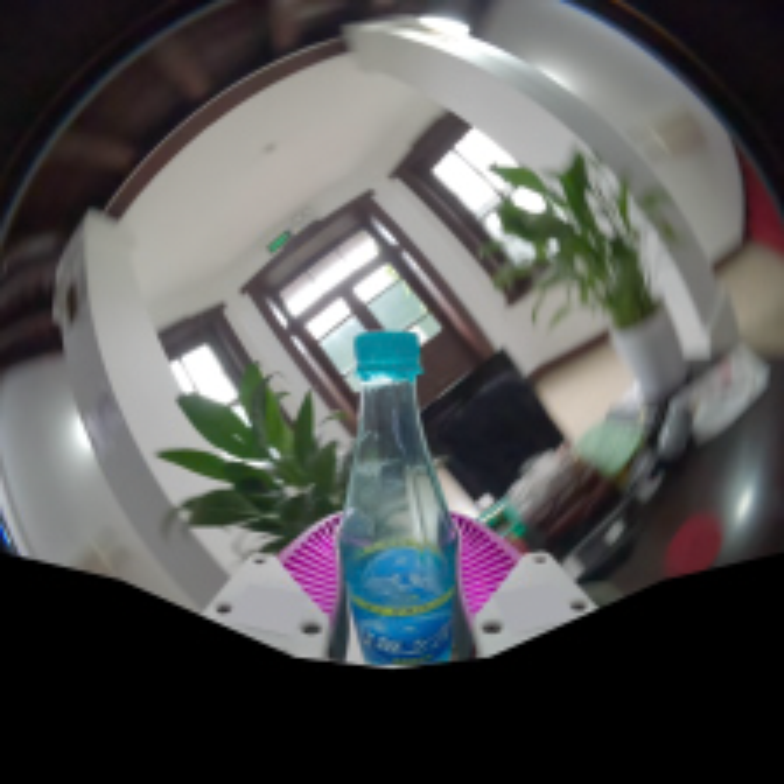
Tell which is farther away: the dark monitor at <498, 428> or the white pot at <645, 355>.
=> the dark monitor
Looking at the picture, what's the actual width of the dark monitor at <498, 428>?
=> 33.9 centimeters
